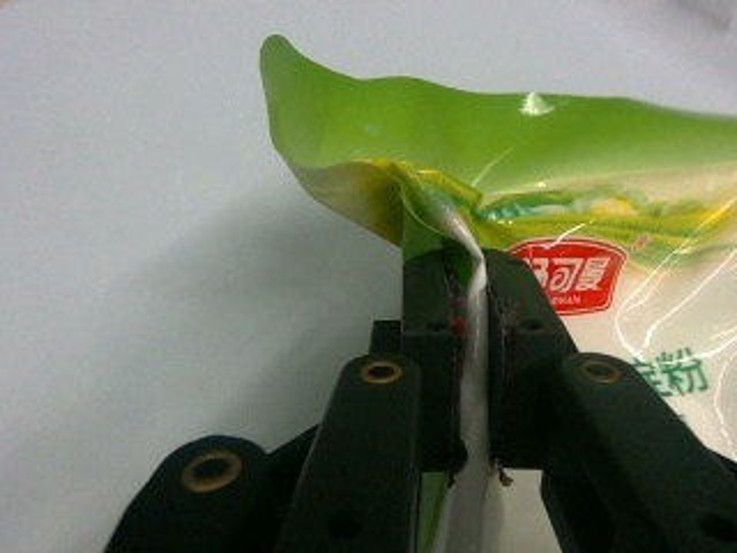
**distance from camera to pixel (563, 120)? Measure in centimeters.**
About 12.3 cm.

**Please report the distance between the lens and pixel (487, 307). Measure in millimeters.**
About 90 mm.

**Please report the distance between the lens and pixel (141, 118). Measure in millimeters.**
About 207 mm.

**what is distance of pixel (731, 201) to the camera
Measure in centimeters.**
About 12.7 cm.

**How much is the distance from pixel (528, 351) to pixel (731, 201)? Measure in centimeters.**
About 9.5 cm.

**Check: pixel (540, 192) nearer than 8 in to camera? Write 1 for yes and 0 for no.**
1

